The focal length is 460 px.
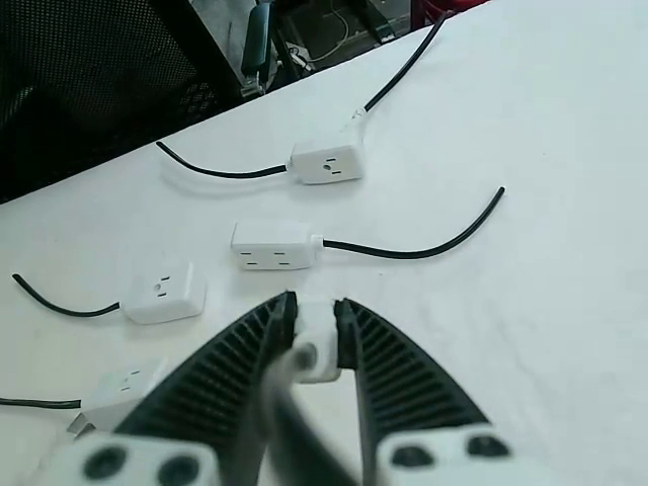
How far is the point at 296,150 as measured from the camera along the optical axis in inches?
11.72

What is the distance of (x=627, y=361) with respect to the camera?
8.06 inches

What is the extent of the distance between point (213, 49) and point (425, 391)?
507mm

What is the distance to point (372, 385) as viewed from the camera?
95mm

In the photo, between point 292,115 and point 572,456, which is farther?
point 292,115

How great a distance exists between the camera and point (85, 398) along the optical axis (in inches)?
10.07

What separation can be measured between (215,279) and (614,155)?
24.8cm

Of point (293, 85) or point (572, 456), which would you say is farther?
point (293, 85)

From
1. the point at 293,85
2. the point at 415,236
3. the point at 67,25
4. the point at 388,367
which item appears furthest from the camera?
the point at 67,25

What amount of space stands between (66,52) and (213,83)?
0.171m

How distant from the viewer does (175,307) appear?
0.286 meters

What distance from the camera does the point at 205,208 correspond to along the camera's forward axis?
13.22 inches

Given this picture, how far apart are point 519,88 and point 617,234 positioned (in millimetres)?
121

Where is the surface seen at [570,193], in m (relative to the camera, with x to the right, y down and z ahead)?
(0.140, -0.024, 0.256)

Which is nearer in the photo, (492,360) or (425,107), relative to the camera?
(492,360)

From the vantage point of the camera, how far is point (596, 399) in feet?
0.658

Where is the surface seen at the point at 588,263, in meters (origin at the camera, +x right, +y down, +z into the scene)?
(0.136, 0.014, 0.232)

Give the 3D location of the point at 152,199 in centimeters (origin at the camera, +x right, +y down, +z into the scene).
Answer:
(-12.8, -2.8, 35.7)

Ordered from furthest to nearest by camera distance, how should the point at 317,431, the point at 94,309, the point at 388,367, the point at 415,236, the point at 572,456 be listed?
the point at 94,309 → the point at 415,236 → the point at 317,431 → the point at 572,456 → the point at 388,367

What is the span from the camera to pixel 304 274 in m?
0.281

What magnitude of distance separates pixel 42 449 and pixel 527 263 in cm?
29.7

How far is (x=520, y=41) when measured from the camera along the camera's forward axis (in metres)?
0.329

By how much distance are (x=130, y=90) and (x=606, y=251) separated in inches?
21.63
